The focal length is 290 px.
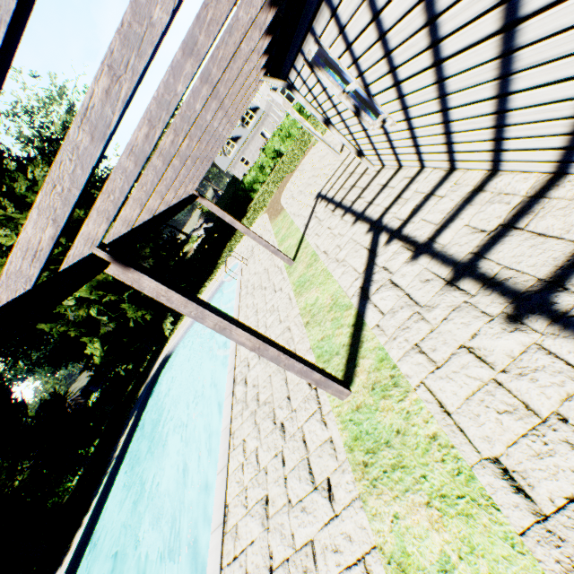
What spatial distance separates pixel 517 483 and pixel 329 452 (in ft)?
5.90

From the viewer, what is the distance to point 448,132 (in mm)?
3447

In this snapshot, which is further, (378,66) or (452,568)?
(378,66)

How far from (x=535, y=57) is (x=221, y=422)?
1297 centimetres

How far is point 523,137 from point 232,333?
3324 millimetres

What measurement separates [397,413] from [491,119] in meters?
2.97

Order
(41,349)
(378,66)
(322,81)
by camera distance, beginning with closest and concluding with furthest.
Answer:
(378,66) → (322,81) → (41,349)

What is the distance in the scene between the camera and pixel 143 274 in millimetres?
2553

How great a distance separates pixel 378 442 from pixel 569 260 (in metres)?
2.24

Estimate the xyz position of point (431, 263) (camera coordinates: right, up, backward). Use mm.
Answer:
(1768, 290, -3504)

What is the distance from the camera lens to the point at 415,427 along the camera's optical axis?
2.56 metres

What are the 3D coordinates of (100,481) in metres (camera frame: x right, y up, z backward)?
(-8.62, -8.99, -13.29)

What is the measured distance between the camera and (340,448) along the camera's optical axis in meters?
3.10

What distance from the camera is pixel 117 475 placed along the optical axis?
12750 millimetres

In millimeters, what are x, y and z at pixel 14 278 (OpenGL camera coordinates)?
(-1623, 51, -1711)

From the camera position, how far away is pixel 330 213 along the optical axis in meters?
7.52

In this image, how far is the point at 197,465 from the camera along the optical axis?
1155 centimetres

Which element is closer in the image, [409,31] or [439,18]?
[439,18]

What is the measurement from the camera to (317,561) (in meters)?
2.62

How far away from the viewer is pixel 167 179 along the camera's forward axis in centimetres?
376

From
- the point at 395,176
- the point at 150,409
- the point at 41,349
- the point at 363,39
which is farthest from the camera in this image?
the point at 41,349

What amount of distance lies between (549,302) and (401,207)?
2.95m

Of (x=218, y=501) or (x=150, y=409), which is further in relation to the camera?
(x=150, y=409)
